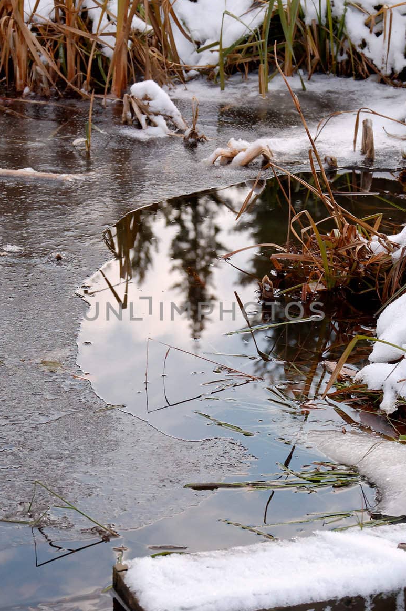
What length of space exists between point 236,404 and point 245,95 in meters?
3.59

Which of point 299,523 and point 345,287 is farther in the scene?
point 345,287

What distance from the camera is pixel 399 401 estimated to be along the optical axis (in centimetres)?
237

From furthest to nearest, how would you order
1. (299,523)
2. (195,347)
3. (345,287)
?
1. (345,287)
2. (195,347)
3. (299,523)

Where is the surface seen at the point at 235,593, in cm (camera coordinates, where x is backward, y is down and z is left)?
(-138, 51, -6)

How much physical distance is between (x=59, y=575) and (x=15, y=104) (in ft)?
12.8

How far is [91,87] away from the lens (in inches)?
206

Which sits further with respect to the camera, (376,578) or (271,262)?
(271,262)

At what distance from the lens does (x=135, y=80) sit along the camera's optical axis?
5400mm

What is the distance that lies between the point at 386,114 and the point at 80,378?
3.61 meters

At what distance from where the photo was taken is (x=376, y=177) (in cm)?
432

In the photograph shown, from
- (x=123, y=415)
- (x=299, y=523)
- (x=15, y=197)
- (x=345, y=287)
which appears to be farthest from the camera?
(x=15, y=197)

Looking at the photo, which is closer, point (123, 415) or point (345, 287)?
point (123, 415)

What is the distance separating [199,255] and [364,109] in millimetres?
884

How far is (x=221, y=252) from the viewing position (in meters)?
3.34

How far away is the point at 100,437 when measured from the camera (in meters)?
2.08

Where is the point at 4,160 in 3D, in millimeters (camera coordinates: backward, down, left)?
(-4068, -756, 1030)

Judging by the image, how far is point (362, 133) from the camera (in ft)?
14.6

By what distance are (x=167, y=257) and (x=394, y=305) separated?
100 cm

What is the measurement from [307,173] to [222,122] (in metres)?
0.90

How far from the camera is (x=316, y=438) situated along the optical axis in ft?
7.10

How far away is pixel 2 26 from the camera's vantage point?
499cm

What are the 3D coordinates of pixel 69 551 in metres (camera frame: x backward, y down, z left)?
(-1.68, 0.53, 0.29)
